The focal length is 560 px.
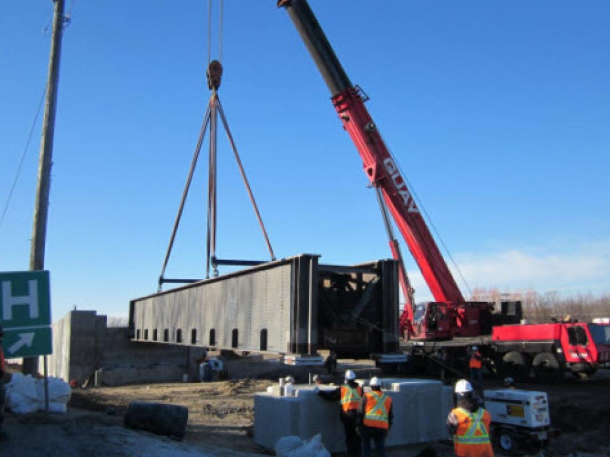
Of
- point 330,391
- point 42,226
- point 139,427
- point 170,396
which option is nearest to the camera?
point 139,427

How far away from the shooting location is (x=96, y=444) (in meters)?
6.57

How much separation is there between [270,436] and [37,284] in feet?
15.7

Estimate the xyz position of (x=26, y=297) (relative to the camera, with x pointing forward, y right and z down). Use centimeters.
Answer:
(811, -403, 99)

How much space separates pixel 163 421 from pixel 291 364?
2.38 m

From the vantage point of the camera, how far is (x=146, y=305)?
21.4m

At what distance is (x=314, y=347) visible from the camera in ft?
32.7

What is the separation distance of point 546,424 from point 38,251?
11057 mm

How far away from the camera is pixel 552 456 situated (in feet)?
38.3

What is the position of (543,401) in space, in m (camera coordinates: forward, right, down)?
(11.41, 4.85, 3.53)

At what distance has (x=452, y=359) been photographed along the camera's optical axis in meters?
20.1

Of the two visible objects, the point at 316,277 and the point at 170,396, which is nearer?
the point at 316,277

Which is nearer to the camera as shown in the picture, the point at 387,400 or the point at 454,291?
the point at 387,400

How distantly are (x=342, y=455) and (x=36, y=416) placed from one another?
512 cm

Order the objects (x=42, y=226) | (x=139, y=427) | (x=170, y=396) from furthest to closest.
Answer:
(x=170, y=396), (x=42, y=226), (x=139, y=427)

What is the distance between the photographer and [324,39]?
18390 millimetres

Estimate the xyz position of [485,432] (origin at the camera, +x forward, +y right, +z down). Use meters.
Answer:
(6.22, 2.00, 2.26)

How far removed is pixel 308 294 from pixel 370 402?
2.24m

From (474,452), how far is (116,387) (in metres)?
21.0

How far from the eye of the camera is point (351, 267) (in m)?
11.3

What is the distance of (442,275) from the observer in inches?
766

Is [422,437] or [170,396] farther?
[170,396]

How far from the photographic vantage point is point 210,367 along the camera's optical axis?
80.9 feet
